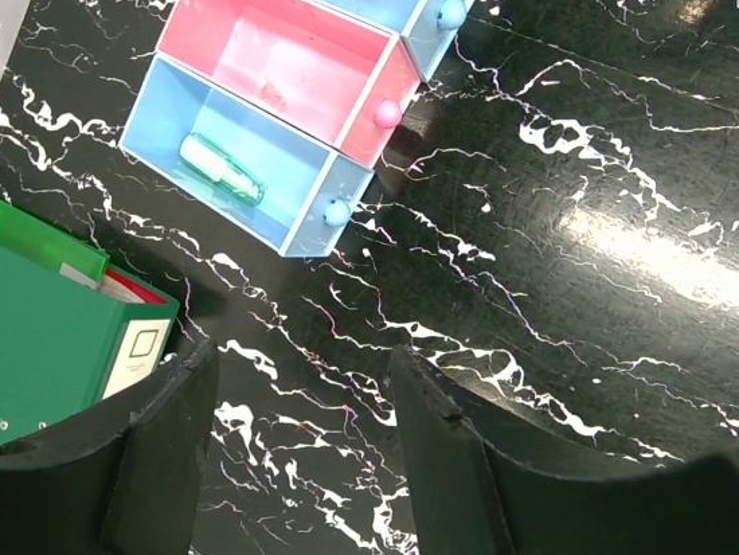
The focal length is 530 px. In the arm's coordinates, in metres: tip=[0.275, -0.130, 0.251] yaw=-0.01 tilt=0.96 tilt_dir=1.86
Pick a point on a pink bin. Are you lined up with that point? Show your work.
Pink bin: at (331, 73)
Spot straight below the gripper: (439, 326)
Gap right in the image ~ -0.080 m
Gap up in the image ~ 0.190 m
Image right, in the arm's axes = (cos(yaw), sin(yaw)) = (cos(-0.01), sin(-0.01)) = (1.000, -0.010)
Image up, in the arm's axes = (-sin(yaw), cos(yaw)) = (0.010, 1.000)
Move = gap right * image right + gap up * image up = -0.080 * (1.000, -0.010) + 0.190 * (0.010, 1.000) = (-0.078, 0.191) m
New position = tip + move = (0.275, -0.130) + (-0.078, 0.191) = (0.197, 0.061) m
Distance to move = sqrt((-0.078)**2 + 0.191**2) = 0.206 m
Lined up (within 0.02 m)? 0.206 >= 0.02, so no
